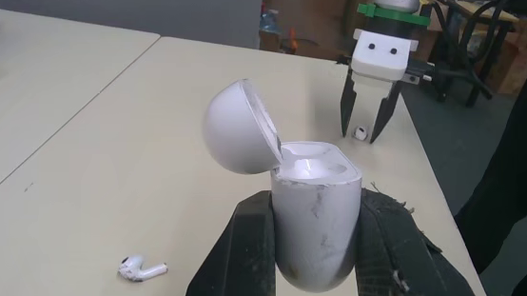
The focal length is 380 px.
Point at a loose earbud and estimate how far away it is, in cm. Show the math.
Pixel: (141, 273)
Edge pixels: (121, 263), (158, 275)
Size in the image = sqrt((158 - 121)^2 + (275 - 263)^2) = 39 px
Physical size: about 2.6 cm
Depth = focal length * physical size / size in the image = 380 * 2.6 / 39 = 25.3 cm
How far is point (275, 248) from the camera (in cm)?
8.7
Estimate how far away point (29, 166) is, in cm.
31.9
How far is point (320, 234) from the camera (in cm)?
8.0
